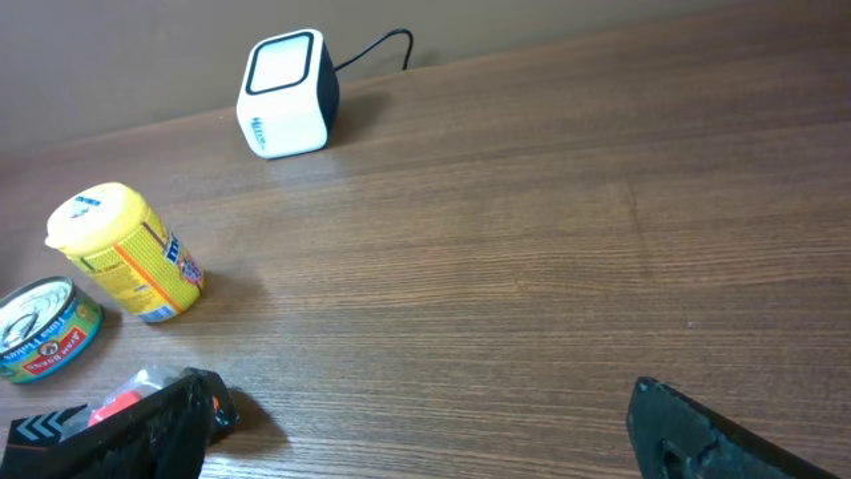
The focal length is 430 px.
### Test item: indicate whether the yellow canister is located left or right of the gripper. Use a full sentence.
In this image, the yellow canister sits on the gripper's left.

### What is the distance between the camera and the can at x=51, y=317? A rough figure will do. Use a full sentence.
Along the camera's viewing axis, the can at x=51, y=317 is 30 cm out.

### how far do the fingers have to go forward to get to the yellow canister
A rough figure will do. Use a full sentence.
Moving straight along its axis, the tool tip reaches the level of the yellow canister after 17 cm.

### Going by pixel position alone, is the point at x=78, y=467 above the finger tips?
No.

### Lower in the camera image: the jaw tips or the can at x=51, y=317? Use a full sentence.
The jaw tips are lower in the camera image.

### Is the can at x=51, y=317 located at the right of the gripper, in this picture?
no

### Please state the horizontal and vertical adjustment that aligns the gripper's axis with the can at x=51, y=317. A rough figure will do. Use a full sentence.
In the end effector's frame, pointing the fingers straight at the can at x=51, y=317 calls for a shift of 26 cm left and 10 cm down.

